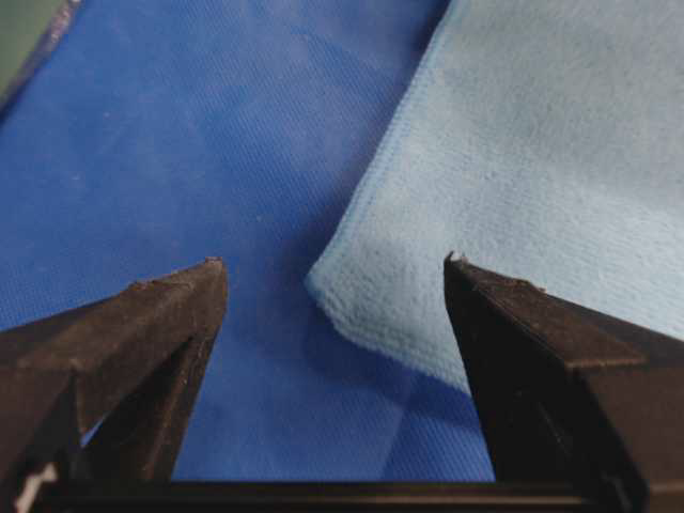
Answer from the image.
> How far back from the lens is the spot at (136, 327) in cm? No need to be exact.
11
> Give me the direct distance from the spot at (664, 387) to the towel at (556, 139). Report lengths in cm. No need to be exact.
11
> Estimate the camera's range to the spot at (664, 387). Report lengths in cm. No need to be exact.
9
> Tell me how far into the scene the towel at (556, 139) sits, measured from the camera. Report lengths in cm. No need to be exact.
19
